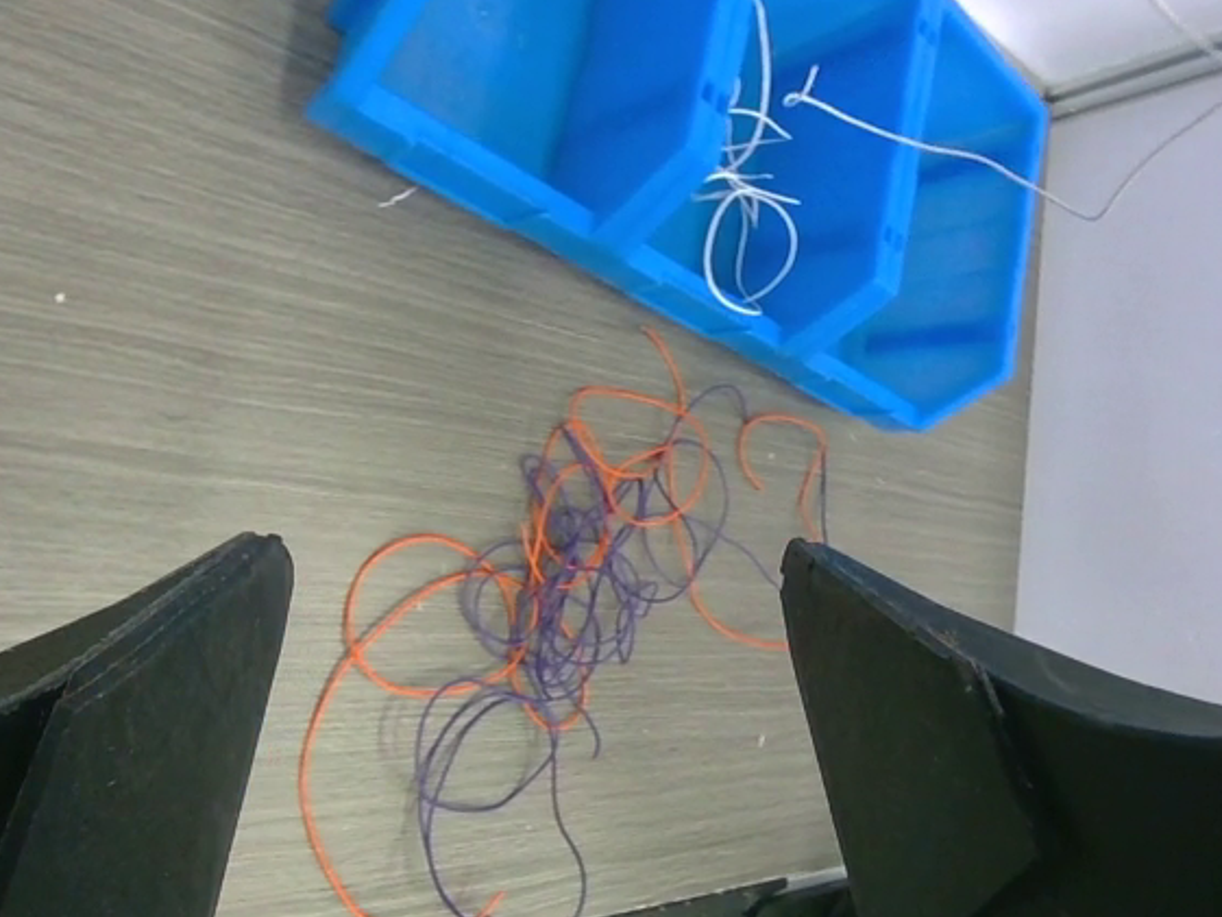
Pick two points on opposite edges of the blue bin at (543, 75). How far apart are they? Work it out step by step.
Actual span ≈ 18.7 cm
Opposite edges: (330, 18), (725, 99)
Span in pixels = √((725 − 330)² + (99 − 18)²) = 403 px
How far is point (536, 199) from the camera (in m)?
0.40
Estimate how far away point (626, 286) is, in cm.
47.0
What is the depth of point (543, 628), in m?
0.47
